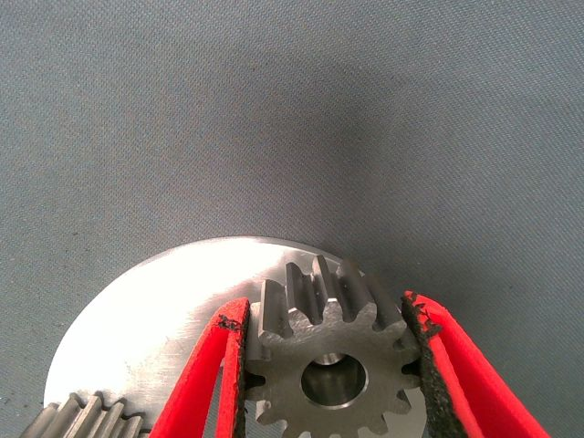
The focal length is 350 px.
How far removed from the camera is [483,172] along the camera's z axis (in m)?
0.12

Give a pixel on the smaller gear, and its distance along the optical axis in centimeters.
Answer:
(334, 366), 8.8 centimeters

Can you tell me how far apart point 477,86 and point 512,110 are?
1.6 cm

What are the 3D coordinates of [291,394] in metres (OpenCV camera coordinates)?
(-0.001, 0.041, 0.080)

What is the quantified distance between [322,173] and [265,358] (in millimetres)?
62

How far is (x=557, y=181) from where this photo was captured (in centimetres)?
12.5

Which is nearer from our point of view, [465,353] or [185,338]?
[465,353]

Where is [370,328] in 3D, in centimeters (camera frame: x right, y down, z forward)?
(1.6, 2.5, 7.6)

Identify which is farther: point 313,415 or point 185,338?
point 185,338

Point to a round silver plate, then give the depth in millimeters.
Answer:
(164, 319), 117 millimeters

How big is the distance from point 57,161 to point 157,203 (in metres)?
0.03

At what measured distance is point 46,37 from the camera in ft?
0.33

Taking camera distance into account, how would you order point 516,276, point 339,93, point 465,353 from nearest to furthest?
point 465,353 < point 339,93 < point 516,276

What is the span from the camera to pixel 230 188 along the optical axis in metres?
0.12

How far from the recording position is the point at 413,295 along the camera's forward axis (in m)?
0.09

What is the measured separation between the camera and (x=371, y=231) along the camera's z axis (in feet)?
0.41

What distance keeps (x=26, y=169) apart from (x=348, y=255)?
107 mm

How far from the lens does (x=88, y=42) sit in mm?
101

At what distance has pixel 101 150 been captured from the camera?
4.26 inches
